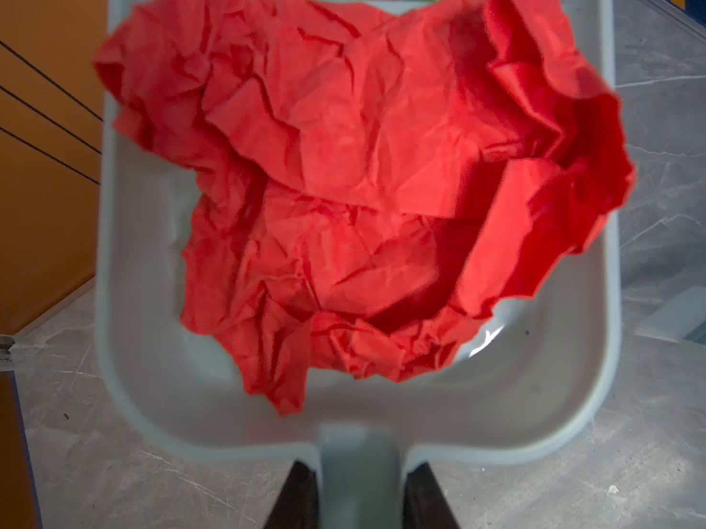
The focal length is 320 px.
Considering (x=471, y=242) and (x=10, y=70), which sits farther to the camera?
(x=10, y=70)

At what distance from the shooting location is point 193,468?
432mm

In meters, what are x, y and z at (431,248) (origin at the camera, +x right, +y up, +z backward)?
(0.020, 0.004, -0.080)

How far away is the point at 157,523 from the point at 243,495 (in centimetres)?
12.1

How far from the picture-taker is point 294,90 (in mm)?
75

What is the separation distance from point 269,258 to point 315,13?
57mm

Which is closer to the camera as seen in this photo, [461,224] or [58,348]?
[461,224]

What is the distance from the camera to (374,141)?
7.6 cm

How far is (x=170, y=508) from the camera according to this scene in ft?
1.394

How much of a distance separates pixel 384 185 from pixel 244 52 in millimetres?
44

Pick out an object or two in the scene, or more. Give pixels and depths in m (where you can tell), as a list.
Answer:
- red paper wad (360,176): 0.077 m
- dustpan (140,285)

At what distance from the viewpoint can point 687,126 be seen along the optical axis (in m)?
0.409

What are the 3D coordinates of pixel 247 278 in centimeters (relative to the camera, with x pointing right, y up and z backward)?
(-2.5, -0.3, -7.8)

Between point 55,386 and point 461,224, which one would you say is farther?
point 55,386

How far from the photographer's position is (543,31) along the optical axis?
6.9 cm

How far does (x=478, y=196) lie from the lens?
0.255 feet

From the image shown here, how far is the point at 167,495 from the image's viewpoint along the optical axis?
1.411ft

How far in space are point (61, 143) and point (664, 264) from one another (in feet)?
2.392
